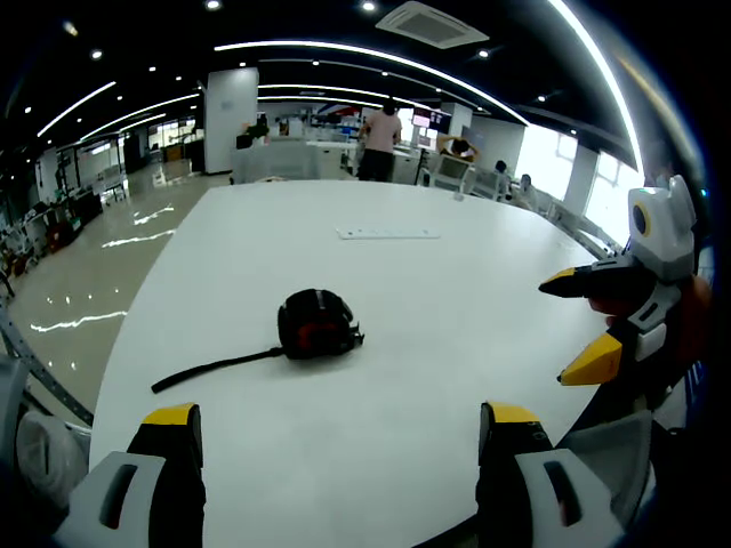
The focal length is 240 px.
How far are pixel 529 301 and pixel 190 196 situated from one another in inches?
179.07

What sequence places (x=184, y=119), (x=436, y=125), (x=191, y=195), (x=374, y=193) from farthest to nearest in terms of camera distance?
(x=184, y=119) → (x=191, y=195) → (x=436, y=125) → (x=374, y=193)

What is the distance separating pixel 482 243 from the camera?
683mm

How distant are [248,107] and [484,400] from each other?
6.121 metres

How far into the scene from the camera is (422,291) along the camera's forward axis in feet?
1.446

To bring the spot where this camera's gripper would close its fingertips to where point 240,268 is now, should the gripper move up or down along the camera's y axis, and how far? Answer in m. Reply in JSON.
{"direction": "up", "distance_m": 0.099}

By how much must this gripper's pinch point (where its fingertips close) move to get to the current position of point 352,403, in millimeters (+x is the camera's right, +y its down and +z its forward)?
(-1, 72, 141)

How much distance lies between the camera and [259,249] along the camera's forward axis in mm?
499

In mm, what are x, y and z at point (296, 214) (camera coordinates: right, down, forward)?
(-158, -222, 677)

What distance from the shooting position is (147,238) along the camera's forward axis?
2.185 metres

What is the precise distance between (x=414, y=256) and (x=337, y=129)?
5.820 meters

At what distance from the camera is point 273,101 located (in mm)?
4822

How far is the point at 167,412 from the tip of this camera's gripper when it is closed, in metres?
0.093

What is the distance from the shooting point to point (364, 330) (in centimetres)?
35.1

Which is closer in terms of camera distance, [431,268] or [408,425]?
[408,425]

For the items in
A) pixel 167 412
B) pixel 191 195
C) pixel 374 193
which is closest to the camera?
pixel 167 412

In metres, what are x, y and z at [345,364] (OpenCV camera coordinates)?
(-0.006, 0.095, 0.299)

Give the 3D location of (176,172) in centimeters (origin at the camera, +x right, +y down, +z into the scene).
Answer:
(-415.3, -279.7, 419.9)

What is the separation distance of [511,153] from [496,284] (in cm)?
617.5

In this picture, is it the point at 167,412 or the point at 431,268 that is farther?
the point at 431,268

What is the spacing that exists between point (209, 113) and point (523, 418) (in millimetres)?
6263

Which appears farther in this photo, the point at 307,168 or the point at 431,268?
the point at 307,168

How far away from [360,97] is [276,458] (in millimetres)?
7580

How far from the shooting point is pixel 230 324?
1.069ft

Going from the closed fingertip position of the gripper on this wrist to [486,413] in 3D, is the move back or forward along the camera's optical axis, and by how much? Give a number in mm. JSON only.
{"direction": "back", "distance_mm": 26}

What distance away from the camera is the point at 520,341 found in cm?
35.6

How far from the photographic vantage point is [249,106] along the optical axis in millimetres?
3937
